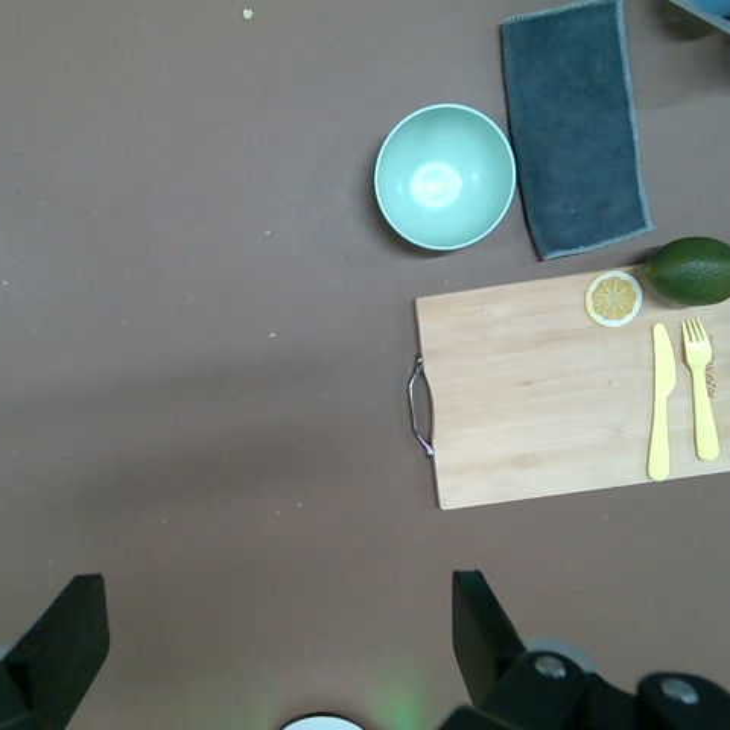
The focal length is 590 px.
[request] width of the lemon slice near (615,297) less than 0.1 m?
[reply] yes
[request] To be horizontally centred in the wrist-camera photo, does the lemon slice near (615,297) need to move right or left?
[reply] left
